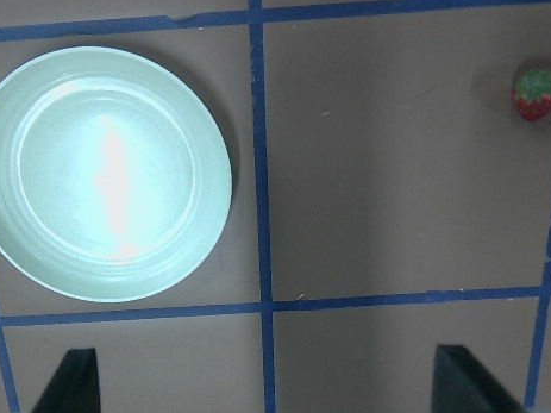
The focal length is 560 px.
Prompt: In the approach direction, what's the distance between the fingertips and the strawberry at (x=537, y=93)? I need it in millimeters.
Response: roughly 258 mm

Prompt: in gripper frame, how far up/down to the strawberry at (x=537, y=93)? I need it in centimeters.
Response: 7.9 cm up

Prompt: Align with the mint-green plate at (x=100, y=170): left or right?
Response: left

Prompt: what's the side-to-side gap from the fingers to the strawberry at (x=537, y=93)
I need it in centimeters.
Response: 20.2 cm to the right

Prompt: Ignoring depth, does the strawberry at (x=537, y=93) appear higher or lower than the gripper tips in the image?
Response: higher

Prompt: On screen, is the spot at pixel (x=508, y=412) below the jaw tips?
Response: yes

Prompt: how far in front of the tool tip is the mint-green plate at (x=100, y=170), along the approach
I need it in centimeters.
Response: roughly 28.2 cm

